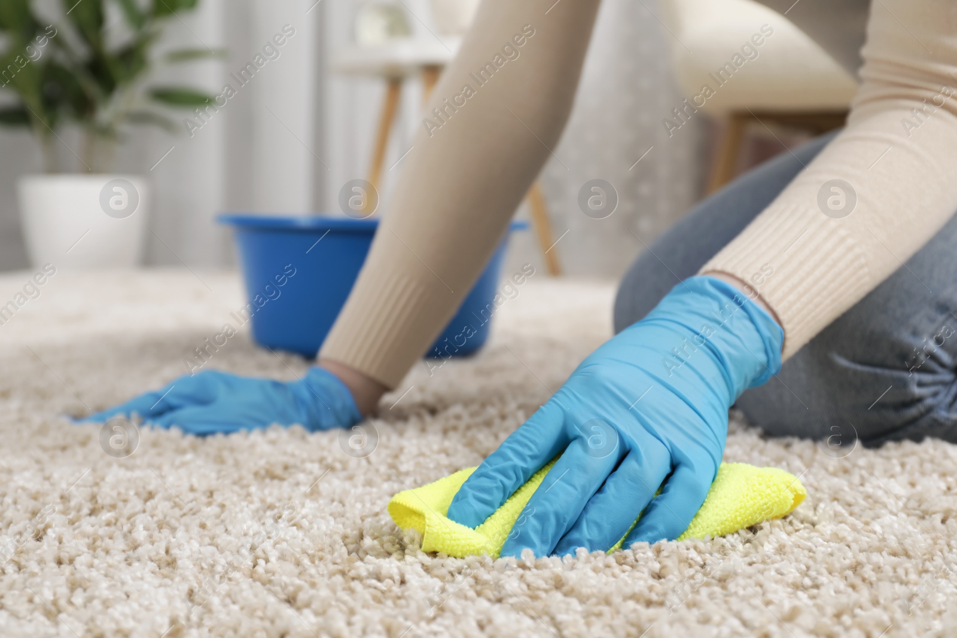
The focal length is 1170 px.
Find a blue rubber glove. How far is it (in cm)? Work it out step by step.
Pixel: (631, 426)
Opposite edges: (502, 546), (761, 308)
Span in the image = √((761 − 502)² + (546 − 308)²) = 352 px
Physical span ≈ 19.9 cm
Depth = focal length × physical span ÷ span in the image = 1170 × 19.9 ÷ 352 = 66.1 cm
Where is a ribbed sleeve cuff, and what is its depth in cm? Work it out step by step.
Pixel: (798, 268)
Opposite edges: (737, 237), (859, 298)
Span in the image = √((859 − 737)² + (298 − 237)²) = 136 px
Physical span ≈ 8.2 cm
Depth = focal length × physical span ÷ span in the image = 1170 × 8.2 ÷ 136 = 70.5 cm
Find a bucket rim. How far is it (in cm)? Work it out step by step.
Pixel: (311, 221)
Opposite edges: (216, 221), (526, 226)
Span in the image = √((526 − 216)² + (226 − 221)²) = 310 px
Physical span ≈ 28.6 cm
Depth = focal length × physical span ÷ span in the image = 1170 × 28.6 ÷ 310 = 107.9 cm
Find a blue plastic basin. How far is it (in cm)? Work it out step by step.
Pixel: (326, 277)
Opposite edges: (240, 263), (493, 306)
Span in the image = √((493 − 240)² + (306 − 263)²) = 257 px
Physical span ≈ 24.2 cm
Depth = focal length × physical span ÷ span in the image = 1170 × 24.2 ÷ 257 = 110.2 cm
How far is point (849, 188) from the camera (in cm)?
71.1
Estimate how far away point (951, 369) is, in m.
0.794
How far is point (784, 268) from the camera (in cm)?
69.6
